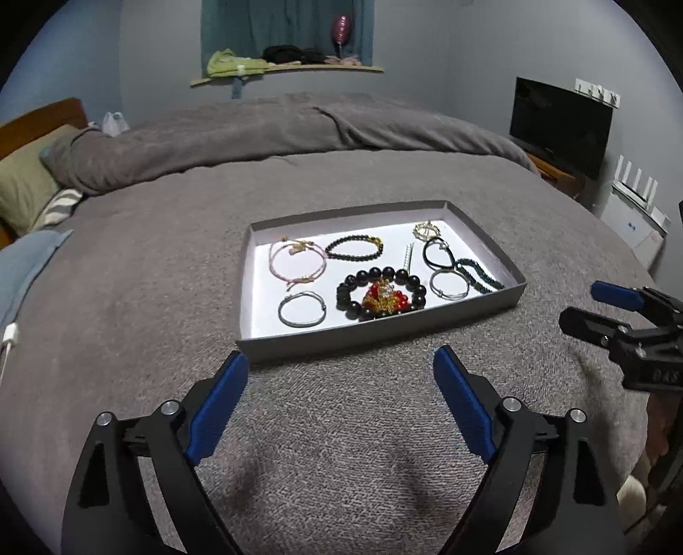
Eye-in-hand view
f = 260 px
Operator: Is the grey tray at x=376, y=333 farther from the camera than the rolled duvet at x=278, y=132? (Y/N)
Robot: N
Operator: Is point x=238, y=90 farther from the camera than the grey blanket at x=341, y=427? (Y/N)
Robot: Y
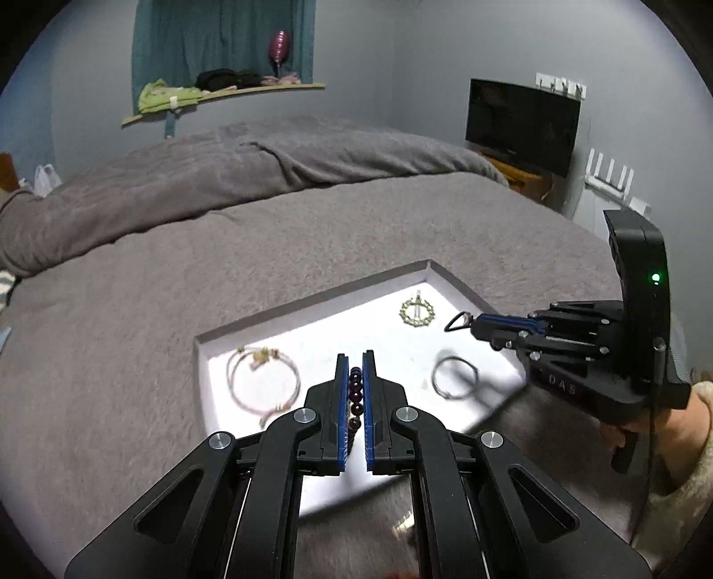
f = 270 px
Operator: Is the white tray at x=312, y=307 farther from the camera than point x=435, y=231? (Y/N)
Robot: N
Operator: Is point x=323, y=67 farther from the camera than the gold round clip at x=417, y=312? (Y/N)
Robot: Y
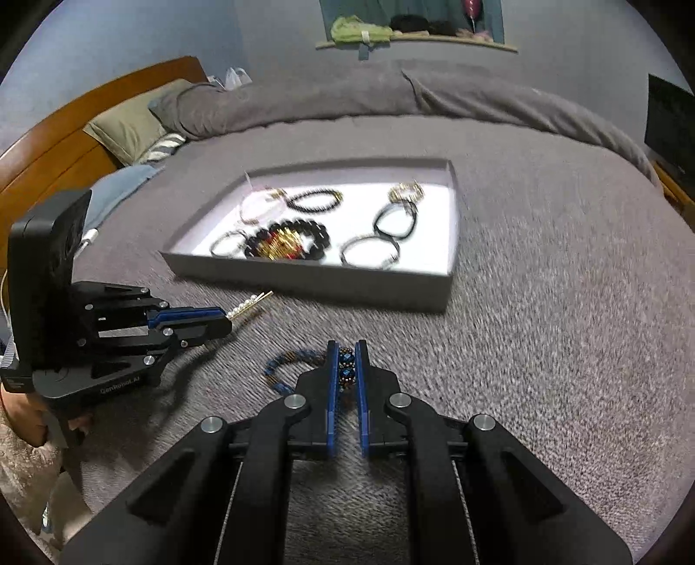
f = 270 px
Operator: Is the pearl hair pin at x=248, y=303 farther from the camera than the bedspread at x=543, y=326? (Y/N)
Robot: Y
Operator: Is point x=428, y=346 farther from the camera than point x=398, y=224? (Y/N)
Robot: N
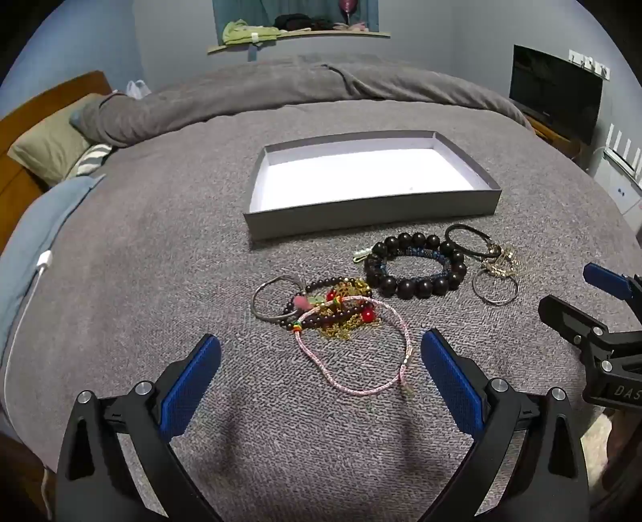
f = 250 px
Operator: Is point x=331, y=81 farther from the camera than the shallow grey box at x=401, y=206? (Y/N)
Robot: Y
